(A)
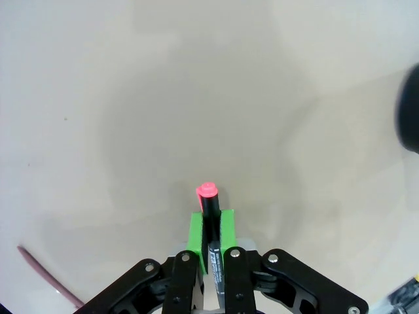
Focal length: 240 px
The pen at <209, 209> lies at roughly 0.139m from the camera.
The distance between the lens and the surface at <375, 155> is 0.161m.
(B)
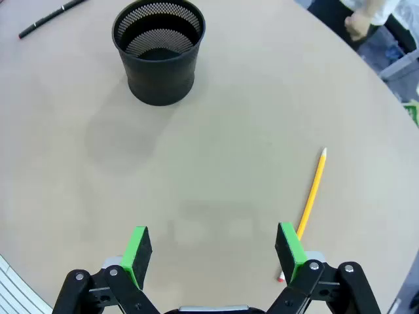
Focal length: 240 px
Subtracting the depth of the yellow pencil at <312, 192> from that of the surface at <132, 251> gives -0.174m.
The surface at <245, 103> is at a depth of 0.290m.
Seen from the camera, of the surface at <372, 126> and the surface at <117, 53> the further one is the surface at <372, 126>.
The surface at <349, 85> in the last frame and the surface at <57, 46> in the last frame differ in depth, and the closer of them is the surface at <57, 46> in the last frame.
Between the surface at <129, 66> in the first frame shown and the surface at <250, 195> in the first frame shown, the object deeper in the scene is the surface at <250, 195> in the first frame shown.
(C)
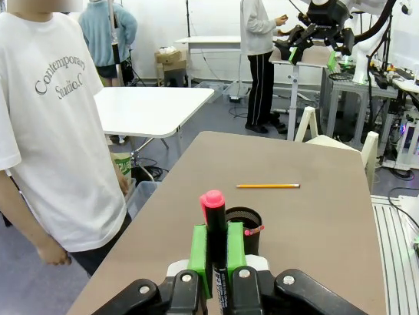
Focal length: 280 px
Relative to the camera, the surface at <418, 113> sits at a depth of 2.059m.
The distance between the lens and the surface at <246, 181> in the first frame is 0.164m.
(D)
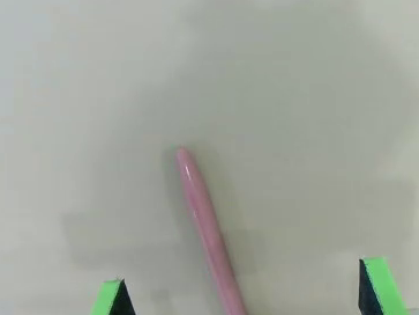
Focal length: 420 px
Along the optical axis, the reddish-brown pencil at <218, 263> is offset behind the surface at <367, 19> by 0.035m.
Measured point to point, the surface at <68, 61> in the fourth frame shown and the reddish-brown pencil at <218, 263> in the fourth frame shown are 0.107m apart.
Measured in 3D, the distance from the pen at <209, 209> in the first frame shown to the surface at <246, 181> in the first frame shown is 0.039m.
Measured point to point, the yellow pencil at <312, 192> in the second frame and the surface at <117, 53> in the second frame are 0.310m apart.
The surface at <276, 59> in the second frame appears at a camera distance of 0.309m.
